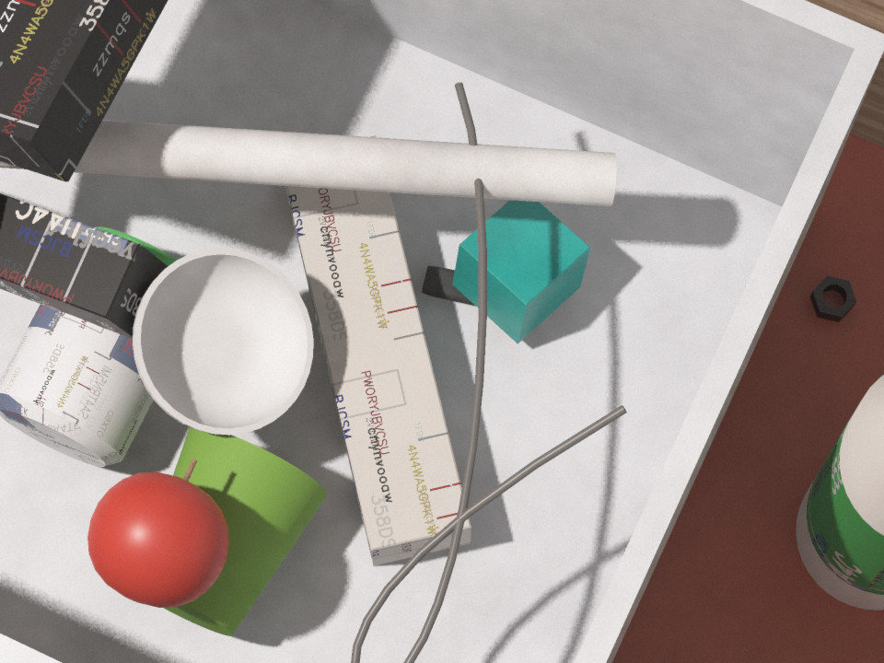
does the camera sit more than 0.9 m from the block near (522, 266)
yep
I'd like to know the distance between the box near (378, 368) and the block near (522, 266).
0.08 m
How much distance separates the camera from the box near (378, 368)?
1.29 m
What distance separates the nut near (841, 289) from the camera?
1.33 m
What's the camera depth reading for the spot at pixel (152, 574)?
1.18 m
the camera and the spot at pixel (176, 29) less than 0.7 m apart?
nope
